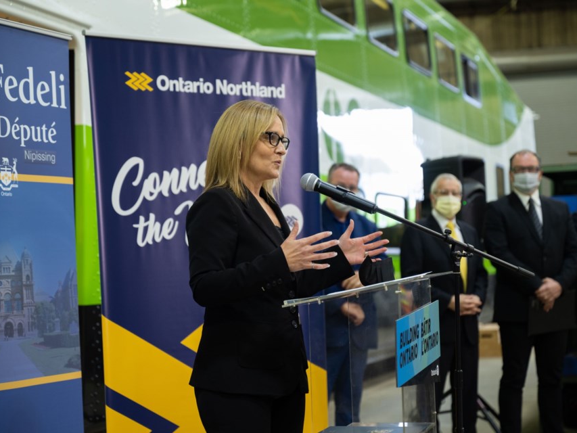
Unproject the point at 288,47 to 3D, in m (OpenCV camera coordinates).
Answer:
(0.00, -1.13, 4.80)

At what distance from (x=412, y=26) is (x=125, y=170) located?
16.0 feet

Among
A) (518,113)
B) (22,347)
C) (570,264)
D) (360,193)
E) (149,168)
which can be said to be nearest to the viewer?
(22,347)

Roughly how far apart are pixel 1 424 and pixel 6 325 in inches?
15.0

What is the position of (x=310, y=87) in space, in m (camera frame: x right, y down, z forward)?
(0.12, -0.72, 3.99)

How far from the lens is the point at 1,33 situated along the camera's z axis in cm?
293

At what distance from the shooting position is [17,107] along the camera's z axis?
2.97 meters

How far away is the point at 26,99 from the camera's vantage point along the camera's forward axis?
3.01 metres

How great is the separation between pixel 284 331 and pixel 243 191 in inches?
17.2

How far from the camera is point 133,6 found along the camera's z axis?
362 centimetres

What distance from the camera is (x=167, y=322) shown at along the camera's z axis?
3.44m

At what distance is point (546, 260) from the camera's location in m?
4.52

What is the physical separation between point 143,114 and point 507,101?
946 cm

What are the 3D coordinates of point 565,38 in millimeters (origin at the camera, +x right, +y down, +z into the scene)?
(7284, -4693, 18873)

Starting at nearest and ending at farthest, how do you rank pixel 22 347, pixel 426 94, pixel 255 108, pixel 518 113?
pixel 255 108 → pixel 22 347 → pixel 426 94 → pixel 518 113

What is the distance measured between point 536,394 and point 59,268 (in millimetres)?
5349

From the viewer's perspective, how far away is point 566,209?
4.69 meters

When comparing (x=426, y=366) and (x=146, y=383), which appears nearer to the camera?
(x=426, y=366)

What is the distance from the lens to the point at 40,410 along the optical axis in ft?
9.78

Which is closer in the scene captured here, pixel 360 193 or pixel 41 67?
pixel 41 67

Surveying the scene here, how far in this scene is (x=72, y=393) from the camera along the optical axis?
3.12 m

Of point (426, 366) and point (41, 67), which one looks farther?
point (41, 67)

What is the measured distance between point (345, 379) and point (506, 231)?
239 cm
